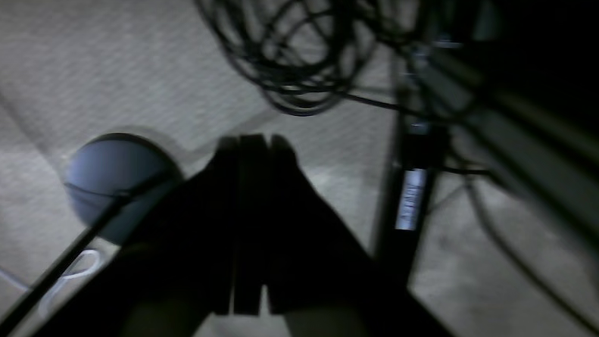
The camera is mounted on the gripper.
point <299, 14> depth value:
38.6 cm.
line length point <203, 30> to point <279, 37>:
7.6 cm.
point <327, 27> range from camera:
38.8 cm.
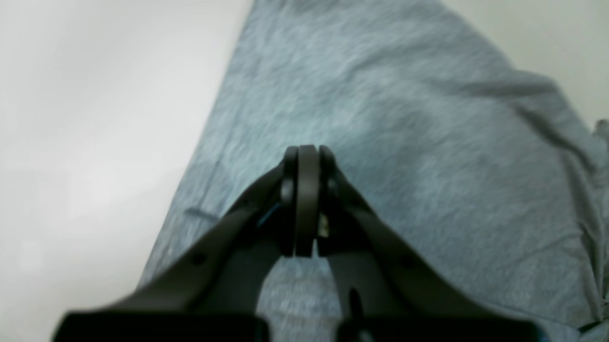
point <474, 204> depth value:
24.1 cm.
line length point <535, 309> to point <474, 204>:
13.6 cm.
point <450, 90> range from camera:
23.0 cm.
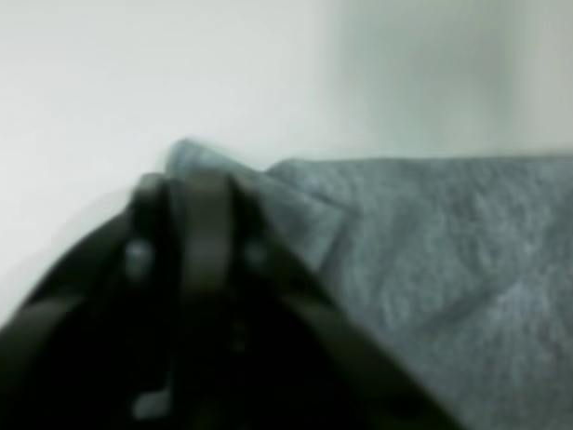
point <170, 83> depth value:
11.2 cm.
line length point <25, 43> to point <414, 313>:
10.5 cm.
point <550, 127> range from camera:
14.1 cm.
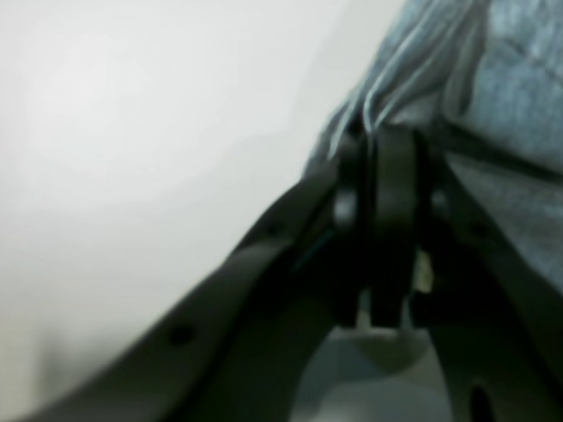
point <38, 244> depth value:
14.9 cm.
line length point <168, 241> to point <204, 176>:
2.2 cm.
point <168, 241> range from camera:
14.5 cm.
